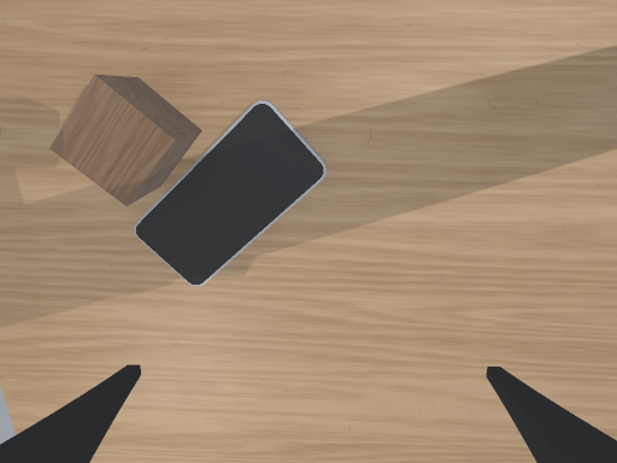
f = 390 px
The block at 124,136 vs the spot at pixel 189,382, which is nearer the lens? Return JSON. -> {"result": "block at 124,136"}
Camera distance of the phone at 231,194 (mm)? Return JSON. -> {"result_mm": 289}
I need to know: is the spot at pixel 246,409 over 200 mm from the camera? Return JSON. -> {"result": true}
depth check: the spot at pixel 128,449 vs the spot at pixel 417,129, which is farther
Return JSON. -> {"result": "spot at pixel 128,449"}
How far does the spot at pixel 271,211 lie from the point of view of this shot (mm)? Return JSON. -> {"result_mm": 292}
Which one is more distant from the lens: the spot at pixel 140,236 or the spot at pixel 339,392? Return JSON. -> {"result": "spot at pixel 339,392"}
